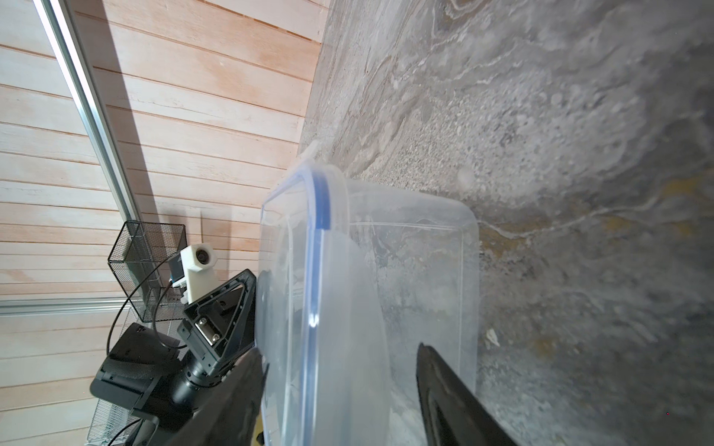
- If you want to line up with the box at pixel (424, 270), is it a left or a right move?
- Hmm, right.
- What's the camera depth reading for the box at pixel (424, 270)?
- Its depth is about 6.3 inches.
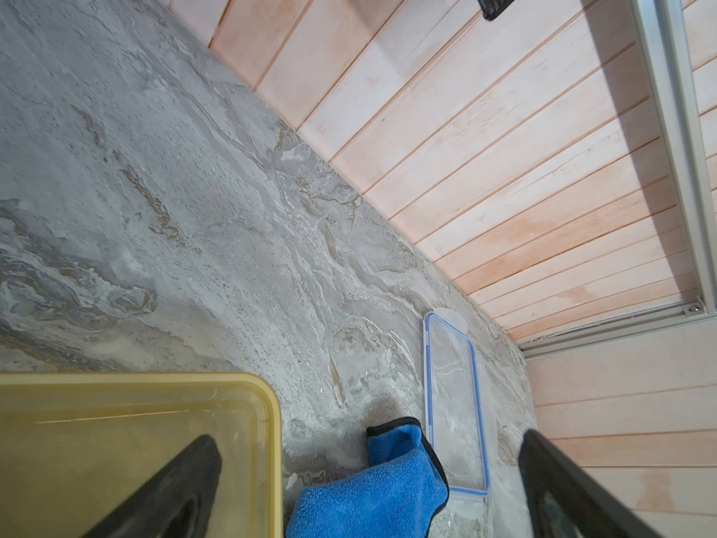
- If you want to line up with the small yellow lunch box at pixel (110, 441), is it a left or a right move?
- Hmm, left.
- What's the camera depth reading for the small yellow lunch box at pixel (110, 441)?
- Its depth is about 7.2 inches.
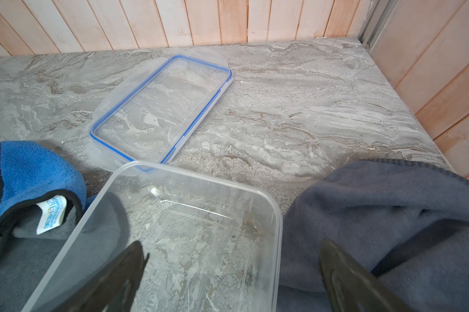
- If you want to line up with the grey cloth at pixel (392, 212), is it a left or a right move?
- Hmm, right.
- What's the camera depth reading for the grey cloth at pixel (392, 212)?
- Its depth is about 5.9 inches.
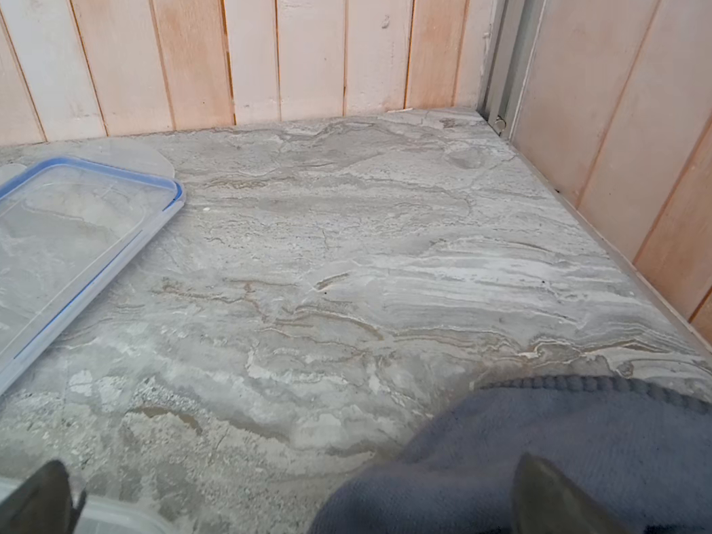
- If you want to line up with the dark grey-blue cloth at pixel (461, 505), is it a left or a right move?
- Hmm, right.
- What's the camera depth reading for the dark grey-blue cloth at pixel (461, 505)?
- Its depth is about 5.2 inches.
